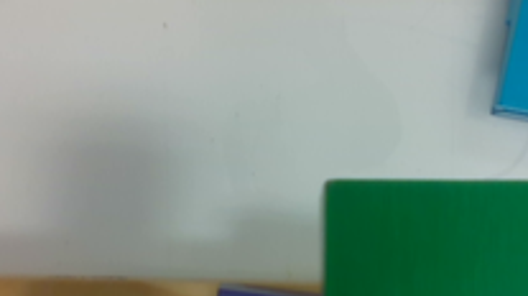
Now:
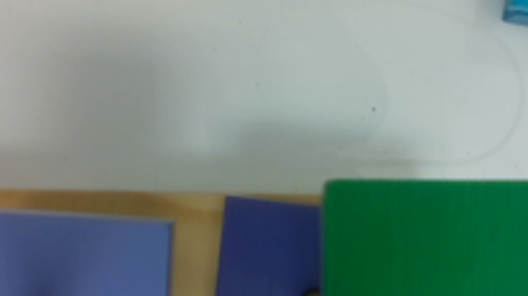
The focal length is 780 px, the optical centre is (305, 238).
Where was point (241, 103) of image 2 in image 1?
[236, 191]
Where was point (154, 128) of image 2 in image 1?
[152, 215]
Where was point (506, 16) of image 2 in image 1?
[494, 112]
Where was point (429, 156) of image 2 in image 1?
hidden
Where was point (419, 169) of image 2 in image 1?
hidden
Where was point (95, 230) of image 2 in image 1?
out of view
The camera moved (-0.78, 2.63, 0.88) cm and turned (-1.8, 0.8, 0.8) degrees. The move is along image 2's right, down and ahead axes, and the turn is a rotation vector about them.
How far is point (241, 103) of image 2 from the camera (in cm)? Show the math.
Match in image 1: (236, 191)
Lens distortion: small
Without the rotation = (236, 191) rotated by (1.8, -0.8, -0.8) degrees = (224, 167)
Parallax in y = 167 - 103 = 64 px
Pixels from centre = 167 - 238 = -71 px
Depth = (focal length * move down - pixels from centre * move ahead) / parallax = (780 * 2.63 - (-71) * 0.88) / 64 = (2051.4 - (-62.48)) / 64 = 2113.88 / 64 = 33.0 cm
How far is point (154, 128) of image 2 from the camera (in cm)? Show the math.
Match in image 1: (152, 215)
Lens distortion: small
Without the rotation = (152, 215) rotated by (1.8, -0.8, -0.8) degrees = (140, 193)
Parallax in y = 193 - 128 = 65 px
Pixels from centre = 193 - 238 = -45 px
Depth = (focal length * move down - pixels from centre * move ahead) / parallax = (780 * 2.63 - (-45) * 0.88) / 65 = (2051.4 - (-39.6)) / 65 = 2091 / 65 = 32.2 cm
